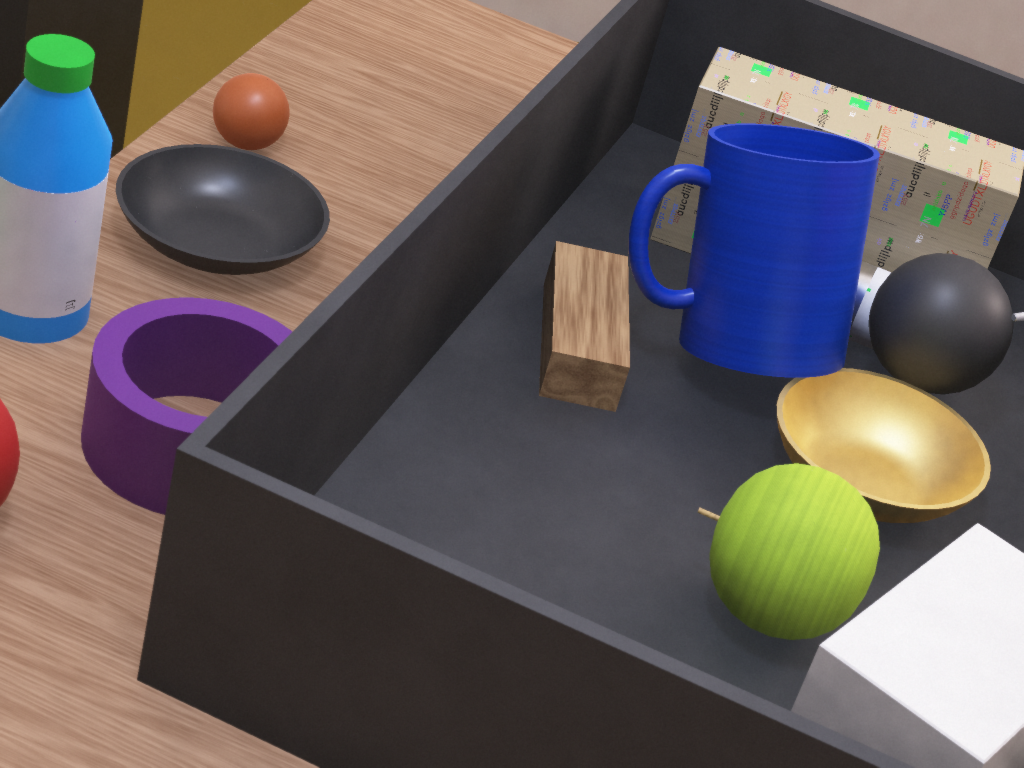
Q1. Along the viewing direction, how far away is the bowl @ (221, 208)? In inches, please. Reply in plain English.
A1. The distance between the lens and the bowl @ (221, 208) is 43.6 inches.

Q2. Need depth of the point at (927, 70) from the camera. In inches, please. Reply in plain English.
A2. The z-distance from the camera to the point at (927, 70) is 47.6 inches.

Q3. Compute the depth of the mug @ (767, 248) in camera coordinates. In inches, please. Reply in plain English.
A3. The distance from the camera to the mug @ (767, 248) comes out to 40.1 inches.

